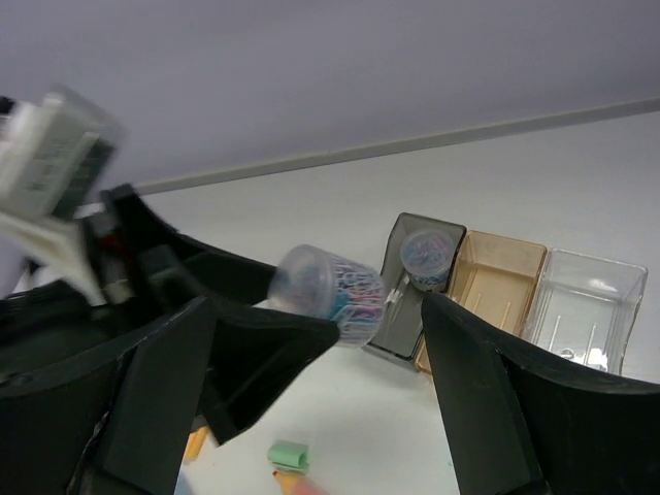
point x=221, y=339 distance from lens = 176 mm
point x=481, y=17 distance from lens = 467 mm
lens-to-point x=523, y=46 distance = 493 mm
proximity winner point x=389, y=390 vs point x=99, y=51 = point x=389, y=390
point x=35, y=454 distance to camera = 61 mm
